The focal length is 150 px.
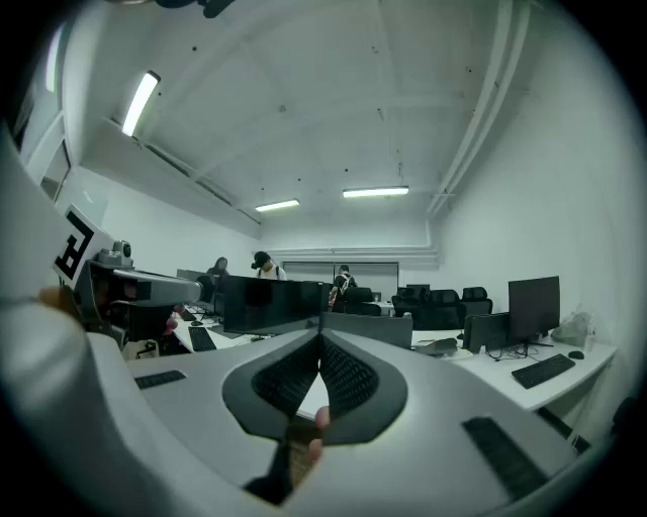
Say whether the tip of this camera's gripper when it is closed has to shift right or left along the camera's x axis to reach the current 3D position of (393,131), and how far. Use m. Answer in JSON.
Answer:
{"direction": "right", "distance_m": 1.090}

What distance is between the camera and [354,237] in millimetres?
3989

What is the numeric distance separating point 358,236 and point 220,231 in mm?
3810

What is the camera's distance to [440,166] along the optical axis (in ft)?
7.508

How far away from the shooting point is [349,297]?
172.9cm

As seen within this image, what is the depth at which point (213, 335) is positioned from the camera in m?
0.916

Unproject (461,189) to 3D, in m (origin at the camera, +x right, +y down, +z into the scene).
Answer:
(2.492, -1.241, 2.107)

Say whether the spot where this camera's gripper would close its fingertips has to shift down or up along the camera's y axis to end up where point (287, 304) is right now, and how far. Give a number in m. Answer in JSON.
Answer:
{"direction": "down", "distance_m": 0.254}

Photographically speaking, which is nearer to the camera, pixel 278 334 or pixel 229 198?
pixel 278 334

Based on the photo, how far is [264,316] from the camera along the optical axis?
2.937ft

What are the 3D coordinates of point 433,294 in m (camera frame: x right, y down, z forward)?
(1.201, 0.419, 1.471)

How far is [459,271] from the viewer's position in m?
2.353

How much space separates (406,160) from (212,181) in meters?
4.532

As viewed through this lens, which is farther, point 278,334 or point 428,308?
point 428,308

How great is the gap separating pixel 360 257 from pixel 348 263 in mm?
475

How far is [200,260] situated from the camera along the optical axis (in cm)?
317.4

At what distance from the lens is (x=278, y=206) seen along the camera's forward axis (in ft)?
11.022

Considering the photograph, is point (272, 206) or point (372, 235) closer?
point (272, 206)

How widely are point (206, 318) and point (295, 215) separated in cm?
407.6

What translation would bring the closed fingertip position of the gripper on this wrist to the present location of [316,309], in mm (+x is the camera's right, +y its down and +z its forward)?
(-50, 300, 882)

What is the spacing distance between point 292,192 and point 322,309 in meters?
3.516

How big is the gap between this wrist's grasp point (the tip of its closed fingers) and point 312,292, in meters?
0.909

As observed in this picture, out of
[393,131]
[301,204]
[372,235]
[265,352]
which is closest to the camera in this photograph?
[265,352]

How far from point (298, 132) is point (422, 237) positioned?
3.470 metres

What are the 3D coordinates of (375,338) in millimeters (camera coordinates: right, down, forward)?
(328, 537, 902)

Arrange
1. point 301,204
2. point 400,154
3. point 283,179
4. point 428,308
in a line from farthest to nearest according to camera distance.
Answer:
point 301,204
point 283,179
point 400,154
point 428,308

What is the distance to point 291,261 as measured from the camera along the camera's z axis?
4832 millimetres
